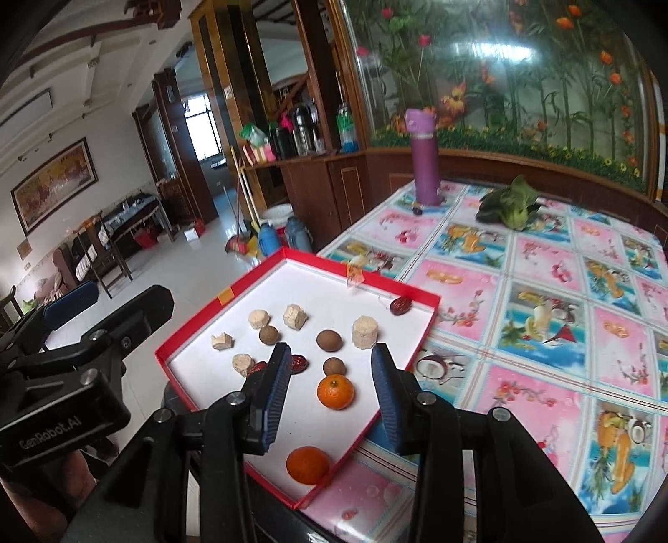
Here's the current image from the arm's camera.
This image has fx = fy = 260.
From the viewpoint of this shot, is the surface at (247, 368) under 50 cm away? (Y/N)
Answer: Y
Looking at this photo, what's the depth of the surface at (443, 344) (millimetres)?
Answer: ~256 mm
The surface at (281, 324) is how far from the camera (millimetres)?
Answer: ~314 mm
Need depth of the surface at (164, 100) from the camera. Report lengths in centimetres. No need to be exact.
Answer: ~225 cm
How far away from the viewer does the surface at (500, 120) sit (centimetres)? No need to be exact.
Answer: ~89 cm
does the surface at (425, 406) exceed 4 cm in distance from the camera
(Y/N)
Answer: Y
